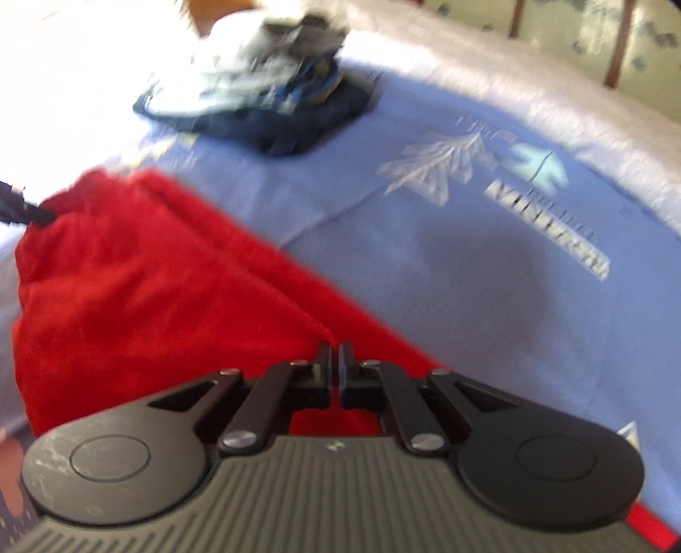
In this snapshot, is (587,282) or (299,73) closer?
(587,282)

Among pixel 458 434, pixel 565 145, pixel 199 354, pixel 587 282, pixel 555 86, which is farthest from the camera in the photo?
pixel 555 86

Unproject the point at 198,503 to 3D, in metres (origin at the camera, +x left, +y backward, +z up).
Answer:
(0.021, -0.038, -0.037)

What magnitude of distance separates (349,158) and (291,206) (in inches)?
4.61

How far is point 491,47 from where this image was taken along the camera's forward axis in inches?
33.05

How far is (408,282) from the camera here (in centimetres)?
24.4

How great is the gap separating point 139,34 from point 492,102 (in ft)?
2.88

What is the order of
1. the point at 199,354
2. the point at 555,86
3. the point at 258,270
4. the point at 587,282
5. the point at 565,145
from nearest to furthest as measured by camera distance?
1. the point at 199,354
2. the point at 258,270
3. the point at 587,282
4. the point at 565,145
5. the point at 555,86

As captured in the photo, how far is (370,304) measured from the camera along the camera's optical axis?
0.754 ft

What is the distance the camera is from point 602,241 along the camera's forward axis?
0.30 meters

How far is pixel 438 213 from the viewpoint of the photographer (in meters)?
0.30

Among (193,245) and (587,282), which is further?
(587,282)

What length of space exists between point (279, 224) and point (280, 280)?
99mm

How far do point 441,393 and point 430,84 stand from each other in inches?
28.30

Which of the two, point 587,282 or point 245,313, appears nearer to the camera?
point 245,313

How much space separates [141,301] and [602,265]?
455mm

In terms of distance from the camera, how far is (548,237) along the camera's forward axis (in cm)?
29.5

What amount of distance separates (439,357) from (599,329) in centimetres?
17.9

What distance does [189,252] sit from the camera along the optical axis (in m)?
0.20

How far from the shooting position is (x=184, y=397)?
75 mm

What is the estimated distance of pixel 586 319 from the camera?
0.736ft

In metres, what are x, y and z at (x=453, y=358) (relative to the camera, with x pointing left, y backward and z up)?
(-0.085, -0.203, -0.059)

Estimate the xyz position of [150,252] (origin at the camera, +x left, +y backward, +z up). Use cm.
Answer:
(13.1, -20.5, 1.6)
